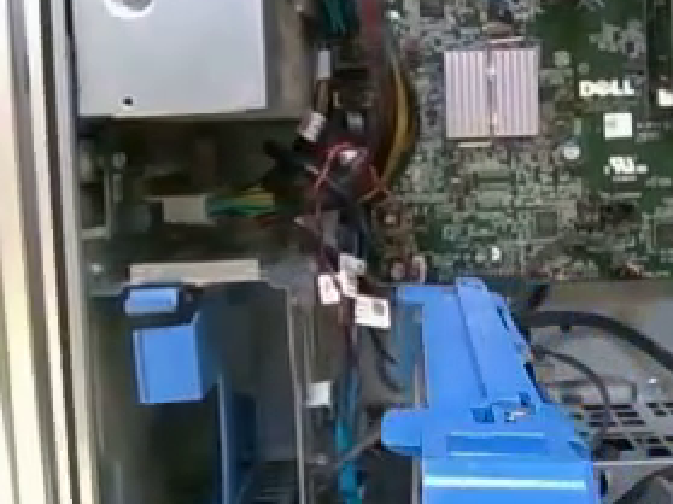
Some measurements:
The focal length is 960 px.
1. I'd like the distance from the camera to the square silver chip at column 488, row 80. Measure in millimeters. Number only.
456
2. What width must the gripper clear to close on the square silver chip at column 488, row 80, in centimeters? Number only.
4.5
